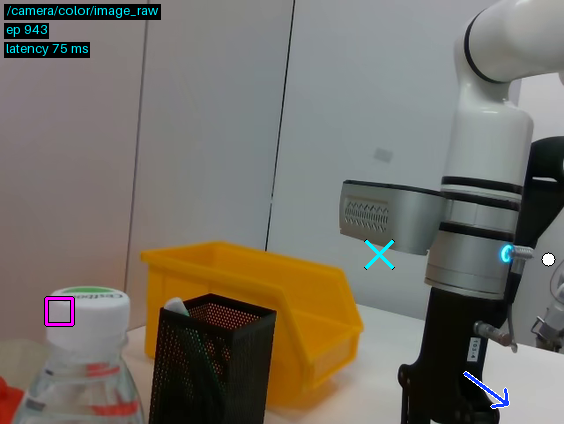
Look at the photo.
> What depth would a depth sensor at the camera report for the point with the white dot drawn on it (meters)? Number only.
2.377
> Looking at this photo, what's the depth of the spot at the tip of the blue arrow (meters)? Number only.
0.600
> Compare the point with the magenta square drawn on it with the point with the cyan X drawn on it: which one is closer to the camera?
point with the magenta square drawn on it
